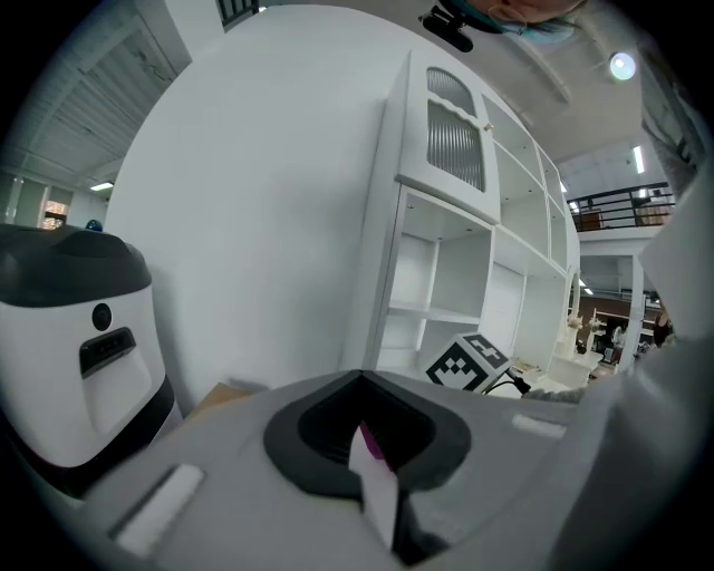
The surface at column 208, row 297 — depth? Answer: 44.7 cm.
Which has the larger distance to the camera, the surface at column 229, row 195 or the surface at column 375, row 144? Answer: The surface at column 375, row 144.
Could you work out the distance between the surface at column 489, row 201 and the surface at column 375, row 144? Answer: 44.5 cm.
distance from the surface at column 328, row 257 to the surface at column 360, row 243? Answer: 10.8 cm.
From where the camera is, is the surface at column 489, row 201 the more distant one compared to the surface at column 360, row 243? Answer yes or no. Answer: No.
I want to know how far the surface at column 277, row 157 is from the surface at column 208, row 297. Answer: 52.0 cm.
